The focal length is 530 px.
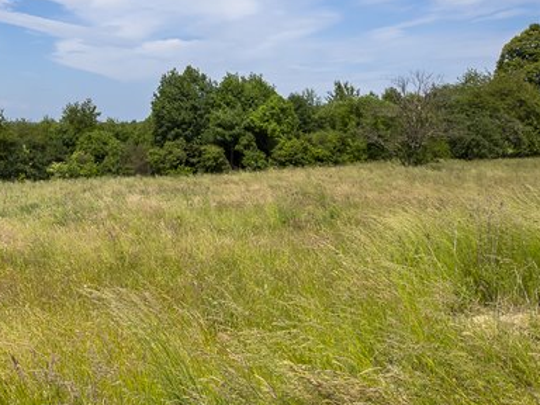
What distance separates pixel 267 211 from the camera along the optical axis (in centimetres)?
1118

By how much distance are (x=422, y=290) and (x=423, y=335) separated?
120 centimetres

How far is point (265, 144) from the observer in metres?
43.2

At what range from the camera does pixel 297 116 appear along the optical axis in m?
48.4

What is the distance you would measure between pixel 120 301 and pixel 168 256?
8.11ft

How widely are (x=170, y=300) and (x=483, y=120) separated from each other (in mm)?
39031

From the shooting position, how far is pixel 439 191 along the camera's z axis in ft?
44.6

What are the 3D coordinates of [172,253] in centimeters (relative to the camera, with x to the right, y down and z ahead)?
(-138, 66, 709)

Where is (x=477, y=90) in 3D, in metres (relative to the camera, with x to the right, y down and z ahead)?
(15.20, -9.15, 45.31)

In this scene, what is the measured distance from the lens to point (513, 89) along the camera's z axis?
46304 mm

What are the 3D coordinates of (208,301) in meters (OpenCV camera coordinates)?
(-0.69, 0.95, 5.45)

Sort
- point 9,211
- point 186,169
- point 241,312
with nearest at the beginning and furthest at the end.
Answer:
point 241,312, point 9,211, point 186,169

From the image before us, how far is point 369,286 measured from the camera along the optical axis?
5.08 metres

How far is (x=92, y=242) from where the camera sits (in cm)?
771

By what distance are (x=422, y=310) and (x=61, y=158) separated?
44.1 metres

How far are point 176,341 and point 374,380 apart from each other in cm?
125

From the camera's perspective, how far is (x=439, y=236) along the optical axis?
691cm

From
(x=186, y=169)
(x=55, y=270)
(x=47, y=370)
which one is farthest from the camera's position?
(x=186, y=169)

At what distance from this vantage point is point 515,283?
6.15m

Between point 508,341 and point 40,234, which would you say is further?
point 40,234

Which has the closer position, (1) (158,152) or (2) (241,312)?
(2) (241,312)

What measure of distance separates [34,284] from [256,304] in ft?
8.93

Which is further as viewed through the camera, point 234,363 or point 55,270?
point 55,270
